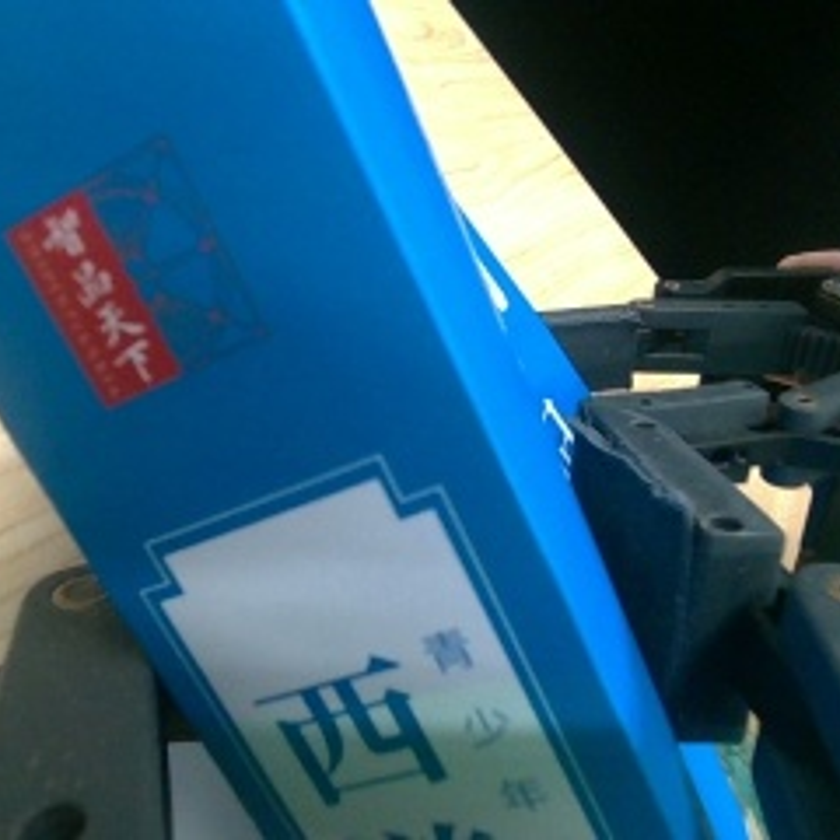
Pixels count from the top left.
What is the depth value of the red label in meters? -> Roughly 0.05 m.
